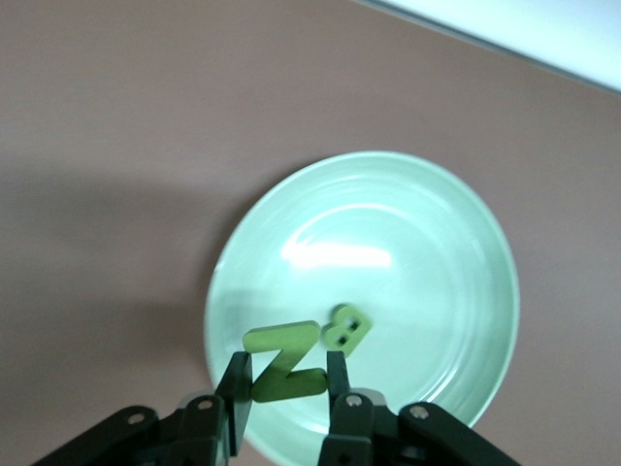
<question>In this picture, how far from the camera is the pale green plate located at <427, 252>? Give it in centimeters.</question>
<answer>24.1</answer>
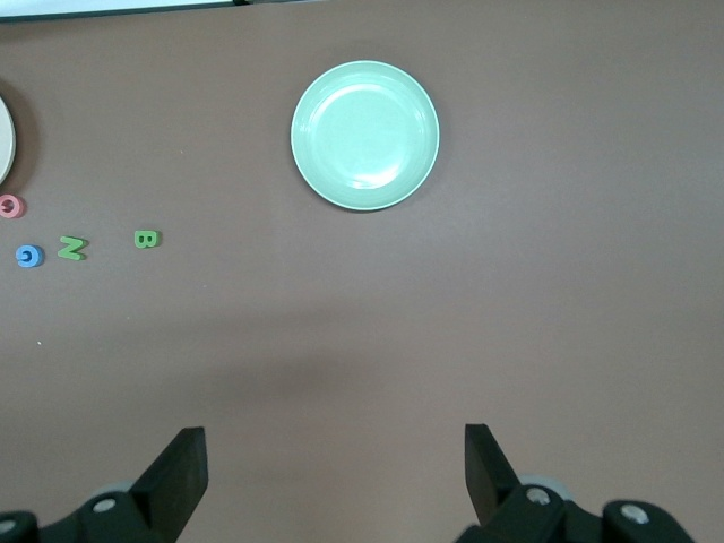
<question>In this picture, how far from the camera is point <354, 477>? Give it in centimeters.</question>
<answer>62.6</answer>
